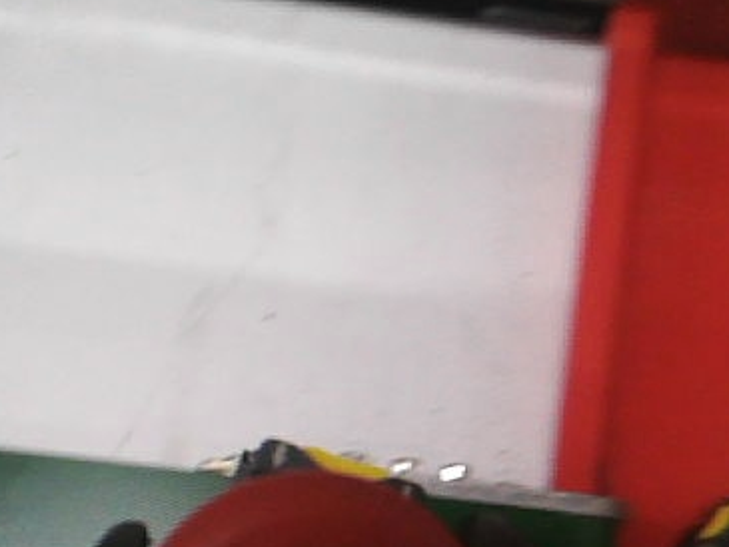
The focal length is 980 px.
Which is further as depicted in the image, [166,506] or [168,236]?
[168,236]

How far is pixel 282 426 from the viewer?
1.055 feet

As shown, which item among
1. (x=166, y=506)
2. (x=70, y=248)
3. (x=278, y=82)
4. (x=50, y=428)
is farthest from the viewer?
(x=278, y=82)

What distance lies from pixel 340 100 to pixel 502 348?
10.6 cm

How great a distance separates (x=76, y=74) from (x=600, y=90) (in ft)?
0.618

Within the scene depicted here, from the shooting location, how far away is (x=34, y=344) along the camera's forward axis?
324 millimetres

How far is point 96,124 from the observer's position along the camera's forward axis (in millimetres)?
350

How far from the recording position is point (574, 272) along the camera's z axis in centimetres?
34.4

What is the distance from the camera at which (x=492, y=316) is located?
338mm

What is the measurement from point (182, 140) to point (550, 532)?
0.617ft

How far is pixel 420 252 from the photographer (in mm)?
343

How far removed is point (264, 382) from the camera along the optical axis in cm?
32.5

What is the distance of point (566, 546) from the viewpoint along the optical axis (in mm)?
247

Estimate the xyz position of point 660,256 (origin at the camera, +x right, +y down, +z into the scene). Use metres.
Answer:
(0.101, -0.005, 0.347)

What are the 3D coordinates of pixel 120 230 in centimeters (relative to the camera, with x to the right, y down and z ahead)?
(-8.5, -1.5, 33.8)

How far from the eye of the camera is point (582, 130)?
0.361 m

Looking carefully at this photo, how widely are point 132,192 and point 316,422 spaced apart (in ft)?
0.340

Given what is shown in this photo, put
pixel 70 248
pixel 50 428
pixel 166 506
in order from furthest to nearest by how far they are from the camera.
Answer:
pixel 70 248 > pixel 50 428 > pixel 166 506

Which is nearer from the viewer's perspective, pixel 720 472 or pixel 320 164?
pixel 720 472

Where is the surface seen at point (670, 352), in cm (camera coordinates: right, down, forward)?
(10.2, 2.7, 33.6)

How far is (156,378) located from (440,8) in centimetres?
17.1

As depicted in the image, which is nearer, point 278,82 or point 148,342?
point 148,342

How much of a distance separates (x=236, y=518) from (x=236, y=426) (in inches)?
9.22
